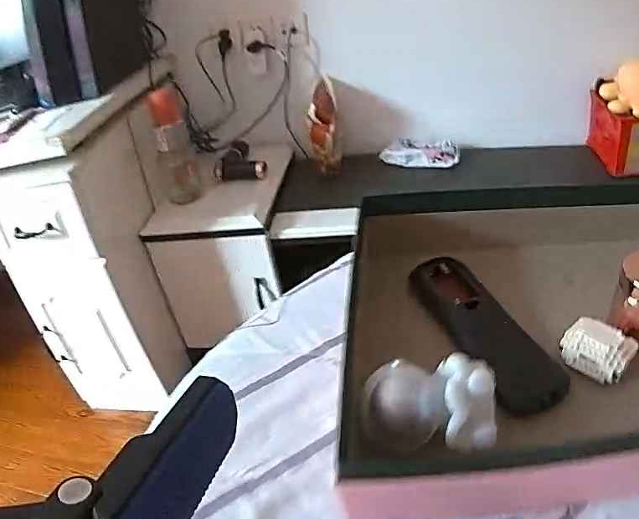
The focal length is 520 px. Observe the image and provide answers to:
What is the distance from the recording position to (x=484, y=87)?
47.61 inches

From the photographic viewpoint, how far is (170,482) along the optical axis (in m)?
0.09

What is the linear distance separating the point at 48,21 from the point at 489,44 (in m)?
1.04

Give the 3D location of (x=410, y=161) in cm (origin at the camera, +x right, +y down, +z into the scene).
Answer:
(22.0, -23.9, 123.4)

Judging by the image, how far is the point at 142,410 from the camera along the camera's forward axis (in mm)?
1234

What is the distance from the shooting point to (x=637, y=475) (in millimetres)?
197

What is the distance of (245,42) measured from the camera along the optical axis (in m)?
1.21

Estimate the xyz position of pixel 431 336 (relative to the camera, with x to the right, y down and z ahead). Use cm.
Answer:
(7.2, 5.1, 33.0)

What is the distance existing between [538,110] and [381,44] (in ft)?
1.46

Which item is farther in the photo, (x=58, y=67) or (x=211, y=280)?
(x=211, y=280)

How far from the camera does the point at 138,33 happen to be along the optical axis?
1131 millimetres

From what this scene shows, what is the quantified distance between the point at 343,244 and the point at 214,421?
1020 millimetres

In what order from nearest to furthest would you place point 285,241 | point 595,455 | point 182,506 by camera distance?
point 182,506
point 595,455
point 285,241

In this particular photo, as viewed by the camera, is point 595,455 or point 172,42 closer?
point 595,455

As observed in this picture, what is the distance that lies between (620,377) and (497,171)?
3.185 feet

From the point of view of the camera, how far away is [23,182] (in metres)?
0.87

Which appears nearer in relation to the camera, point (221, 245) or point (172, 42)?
point (221, 245)

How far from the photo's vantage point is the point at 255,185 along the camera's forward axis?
3.896 ft

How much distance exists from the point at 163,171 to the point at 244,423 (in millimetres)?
952

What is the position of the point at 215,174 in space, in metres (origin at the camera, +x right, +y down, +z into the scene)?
(-0.265, -0.206, 1.264)

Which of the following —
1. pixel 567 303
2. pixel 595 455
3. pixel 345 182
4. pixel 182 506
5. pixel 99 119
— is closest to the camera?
pixel 182 506

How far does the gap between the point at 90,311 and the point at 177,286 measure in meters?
0.23

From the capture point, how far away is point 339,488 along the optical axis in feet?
0.70
